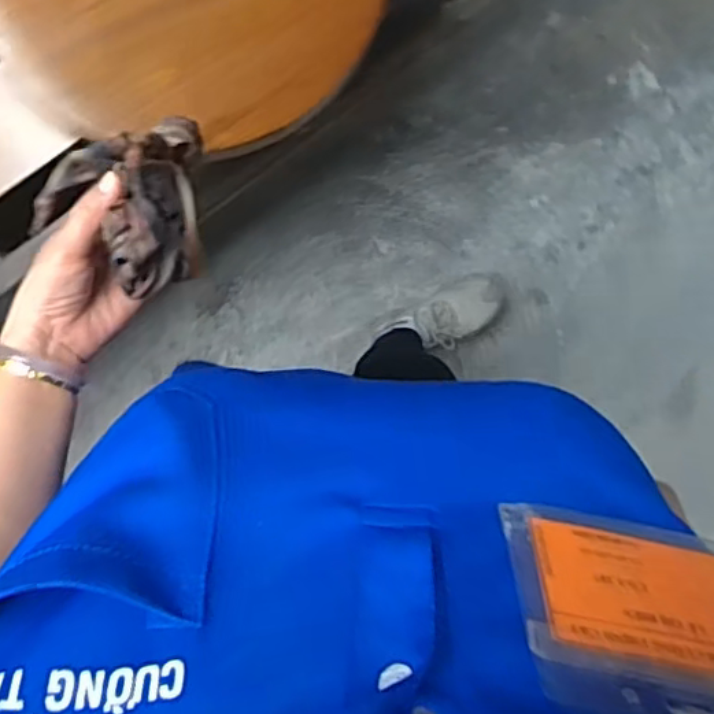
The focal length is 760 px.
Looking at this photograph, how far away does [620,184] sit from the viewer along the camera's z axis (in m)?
1.544

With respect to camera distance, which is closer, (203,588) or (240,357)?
(203,588)

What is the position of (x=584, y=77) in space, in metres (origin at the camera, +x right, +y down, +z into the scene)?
(0.460, -0.570, 1.548)

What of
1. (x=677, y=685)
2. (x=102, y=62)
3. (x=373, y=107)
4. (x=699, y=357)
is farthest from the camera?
(x=699, y=357)

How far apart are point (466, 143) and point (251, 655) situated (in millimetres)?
1378

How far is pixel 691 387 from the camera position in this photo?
1589mm

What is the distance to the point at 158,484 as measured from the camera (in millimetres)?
291

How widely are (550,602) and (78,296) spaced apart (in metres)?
0.378

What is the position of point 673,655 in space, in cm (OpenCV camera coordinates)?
(10.4, 9.8, 26.8)

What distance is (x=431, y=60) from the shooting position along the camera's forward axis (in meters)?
1.420

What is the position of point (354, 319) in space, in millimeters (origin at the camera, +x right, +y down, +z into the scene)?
(-7, -76, 1534)

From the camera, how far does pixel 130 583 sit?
10.39 inches

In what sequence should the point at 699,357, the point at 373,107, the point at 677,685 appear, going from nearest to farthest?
the point at 677,685, the point at 373,107, the point at 699,357

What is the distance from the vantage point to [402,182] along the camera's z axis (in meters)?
1.496

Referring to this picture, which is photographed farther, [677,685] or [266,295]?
[266,295]

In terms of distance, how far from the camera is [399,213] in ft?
4.944

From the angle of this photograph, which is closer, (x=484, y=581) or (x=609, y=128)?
(x=484, y=581)

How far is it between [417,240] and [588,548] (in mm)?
1258

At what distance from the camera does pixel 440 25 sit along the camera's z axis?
139.6 centimetres

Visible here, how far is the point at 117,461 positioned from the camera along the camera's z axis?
302mm

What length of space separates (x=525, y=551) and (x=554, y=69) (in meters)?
1.433

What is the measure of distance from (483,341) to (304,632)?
1330 mm

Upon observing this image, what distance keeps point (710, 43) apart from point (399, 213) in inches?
30.40
